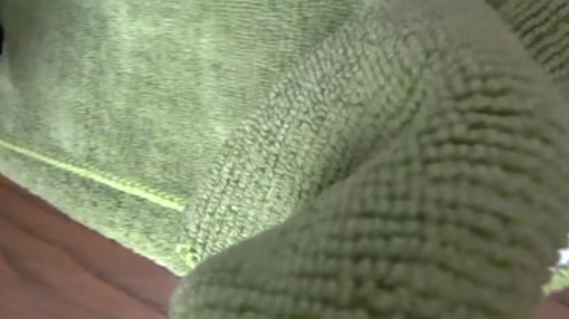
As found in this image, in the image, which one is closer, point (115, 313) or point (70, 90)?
point (70, 90)

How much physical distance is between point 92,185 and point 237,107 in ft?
0.202

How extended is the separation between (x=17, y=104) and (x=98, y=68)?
0.145 feet

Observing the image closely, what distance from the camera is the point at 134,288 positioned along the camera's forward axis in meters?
0.184

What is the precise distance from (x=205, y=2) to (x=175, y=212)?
0.202ft

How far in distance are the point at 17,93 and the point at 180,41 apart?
3.04 inches

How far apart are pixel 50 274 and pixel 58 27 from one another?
102 millimetres

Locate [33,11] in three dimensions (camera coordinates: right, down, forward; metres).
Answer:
(-0.084, -0.050, 0.166)

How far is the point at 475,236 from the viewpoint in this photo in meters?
0.057

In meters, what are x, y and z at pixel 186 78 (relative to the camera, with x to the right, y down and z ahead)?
(-0.028, -0.023, 0.141)

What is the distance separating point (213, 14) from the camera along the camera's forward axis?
0.435 feet

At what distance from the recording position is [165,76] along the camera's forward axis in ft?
0.474

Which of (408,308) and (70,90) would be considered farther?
(70,90)

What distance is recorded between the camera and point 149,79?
0.147 metres

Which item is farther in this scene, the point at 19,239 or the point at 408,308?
the point at 19,239

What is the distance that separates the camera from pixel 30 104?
0.574 feet

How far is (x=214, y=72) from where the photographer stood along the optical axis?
137 millimetres

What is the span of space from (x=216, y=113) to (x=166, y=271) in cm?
6.7

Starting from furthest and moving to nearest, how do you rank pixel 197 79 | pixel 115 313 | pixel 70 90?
pixel 115 313
pixel 70 90
pixel 197 79

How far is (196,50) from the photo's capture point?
5.43 inches

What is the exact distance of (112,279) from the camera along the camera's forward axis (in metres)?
0.188

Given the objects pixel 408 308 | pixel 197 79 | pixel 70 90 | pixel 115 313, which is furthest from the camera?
pixel 115 313

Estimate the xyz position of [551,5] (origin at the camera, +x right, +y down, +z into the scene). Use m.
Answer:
(0.051, -0.029, 0.096)
